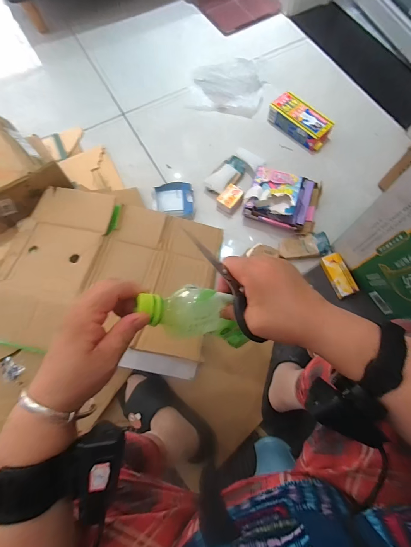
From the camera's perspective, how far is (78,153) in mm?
905

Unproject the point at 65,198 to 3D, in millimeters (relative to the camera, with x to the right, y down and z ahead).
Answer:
(-368, -205, 745)

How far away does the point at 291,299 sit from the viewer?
0.238 meters

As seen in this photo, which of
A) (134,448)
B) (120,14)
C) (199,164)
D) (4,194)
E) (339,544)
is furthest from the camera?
(120,14)

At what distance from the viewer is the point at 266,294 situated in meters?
0.241

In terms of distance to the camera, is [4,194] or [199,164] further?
[199,164]

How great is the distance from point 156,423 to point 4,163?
2.335 feet

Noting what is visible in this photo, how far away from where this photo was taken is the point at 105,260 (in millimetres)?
687

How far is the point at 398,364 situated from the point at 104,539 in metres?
0.336

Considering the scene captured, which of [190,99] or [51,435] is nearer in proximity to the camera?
[51,435]

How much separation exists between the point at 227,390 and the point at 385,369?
1.560ft

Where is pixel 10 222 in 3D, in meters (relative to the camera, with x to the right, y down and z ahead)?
(-0.534, -0.146, 0.786)

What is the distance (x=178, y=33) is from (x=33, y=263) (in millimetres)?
1035

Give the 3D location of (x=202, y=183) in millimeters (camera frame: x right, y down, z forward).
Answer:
(-7, -284, 834)

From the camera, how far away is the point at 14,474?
8.75 inches

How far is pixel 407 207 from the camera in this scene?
0.464m

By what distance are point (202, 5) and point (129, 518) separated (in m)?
1.715

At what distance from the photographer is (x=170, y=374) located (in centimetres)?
65.9

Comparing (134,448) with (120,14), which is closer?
(134,448)

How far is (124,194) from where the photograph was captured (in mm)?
824

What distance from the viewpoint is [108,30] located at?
39.85 inches

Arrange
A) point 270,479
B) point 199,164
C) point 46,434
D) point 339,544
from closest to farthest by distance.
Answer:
point 46,434
point 339,544
point 270,479
point 199,164

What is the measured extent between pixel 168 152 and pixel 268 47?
2.057 feet
